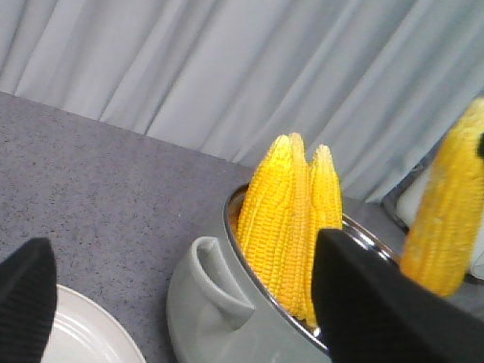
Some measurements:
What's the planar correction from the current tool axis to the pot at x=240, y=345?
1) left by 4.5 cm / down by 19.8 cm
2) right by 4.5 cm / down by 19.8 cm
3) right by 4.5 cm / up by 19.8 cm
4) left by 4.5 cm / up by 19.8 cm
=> 2
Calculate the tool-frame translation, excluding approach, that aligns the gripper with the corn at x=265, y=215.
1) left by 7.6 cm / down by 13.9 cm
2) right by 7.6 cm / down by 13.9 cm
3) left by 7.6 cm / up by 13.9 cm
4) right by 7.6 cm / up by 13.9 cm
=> 2
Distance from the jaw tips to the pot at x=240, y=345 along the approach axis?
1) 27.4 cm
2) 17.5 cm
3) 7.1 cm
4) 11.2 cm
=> 2
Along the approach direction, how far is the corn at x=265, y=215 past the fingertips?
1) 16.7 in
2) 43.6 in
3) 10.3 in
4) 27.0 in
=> 3
